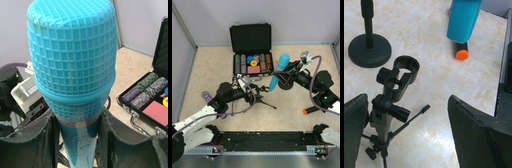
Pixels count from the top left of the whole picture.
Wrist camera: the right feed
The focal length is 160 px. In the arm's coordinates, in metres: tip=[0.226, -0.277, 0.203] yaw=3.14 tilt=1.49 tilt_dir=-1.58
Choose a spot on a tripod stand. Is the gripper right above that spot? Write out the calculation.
Tripod stand: at (389, 104)
Spot straight below the gripper: (396, 147)
Gap right in the picture ≈ -0.016 m
Gap up in the picture ≈ -0.001 m
Picture right, in the arm's axes = (cos(yaw), sin(yaw)) = (cos(3.14), sin(3.14)) = (-1.000, 0.002)
Picture up, in the arm's axes = (-sin(yaw), cos(yaw)) = (-0.002, -1.000)
Move = gap right * picture right + gap up * picture up = -0.016 * (-1.000, 0.002) + (-0.001) * (-0.002, -1.000) = (0.016, 0.001) m
New position = tip + move = (0.226, -0.277) + (0.016, 0.001) = (0.242, -0.276) m
Length of the move = sqrt(0.016^2 + 0.001^2) = 0.016 m
Lined up (within 0.02 m)? 0.016 < 0.02, so yes
